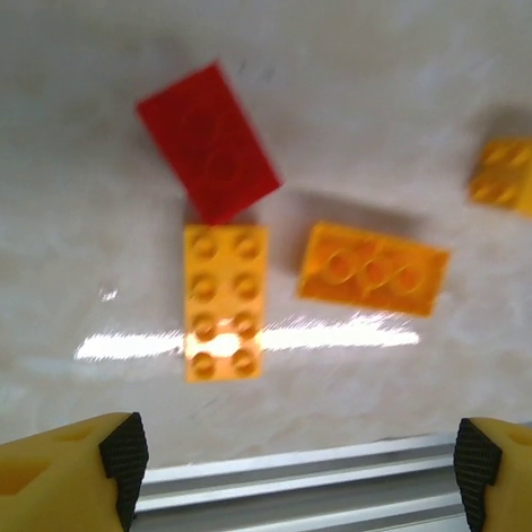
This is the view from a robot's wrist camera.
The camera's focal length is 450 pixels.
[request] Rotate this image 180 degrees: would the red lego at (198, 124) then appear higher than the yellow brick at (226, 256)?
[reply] No
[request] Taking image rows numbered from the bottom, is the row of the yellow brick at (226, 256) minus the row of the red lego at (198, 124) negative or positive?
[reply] Negative
